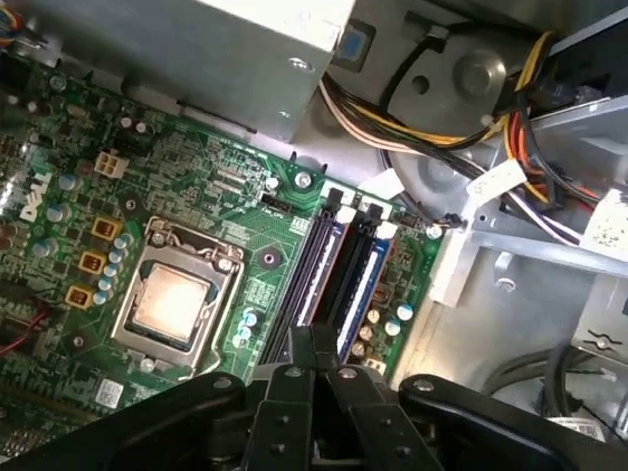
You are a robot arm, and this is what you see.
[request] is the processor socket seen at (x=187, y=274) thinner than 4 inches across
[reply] yes
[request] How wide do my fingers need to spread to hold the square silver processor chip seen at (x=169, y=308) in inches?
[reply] 1.2 inches
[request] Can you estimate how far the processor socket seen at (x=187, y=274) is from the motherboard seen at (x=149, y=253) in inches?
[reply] 0.8 inches
